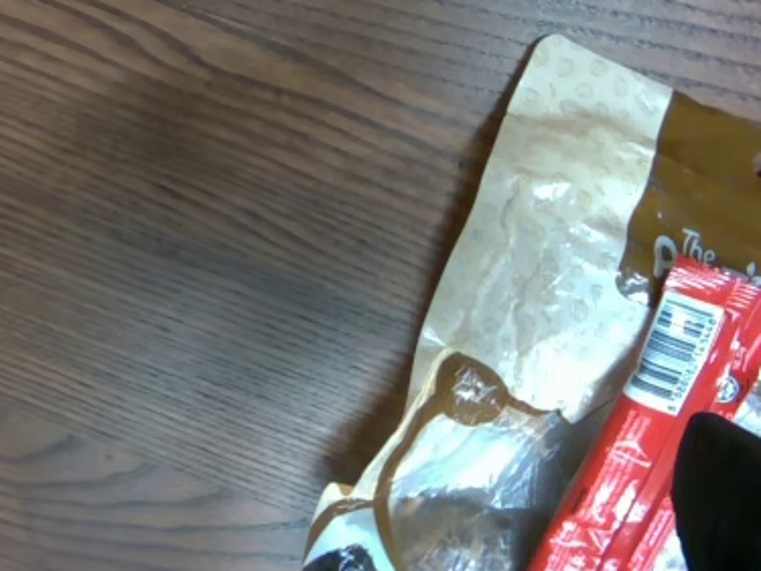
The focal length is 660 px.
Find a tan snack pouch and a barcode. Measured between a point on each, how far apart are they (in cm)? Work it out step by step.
Tan snack pouch: at (634, 177), depth ≈ 19.3 cm
Barcode: at (684, 328), depth ≈ 17.7 cm
Difference across the image ≈ 4.2 cm
Depth difference = 19.3 − 17.7 = 1.6 cm
Straight-line distance = √(difference across the image² + depth difference²) = √(4.2² + 1.6²) = 4.5 cm
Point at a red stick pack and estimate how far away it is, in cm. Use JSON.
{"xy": [725, 320], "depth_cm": 17.5}
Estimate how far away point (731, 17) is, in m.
0.189
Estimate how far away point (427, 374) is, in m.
0.215
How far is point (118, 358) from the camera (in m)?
0.238
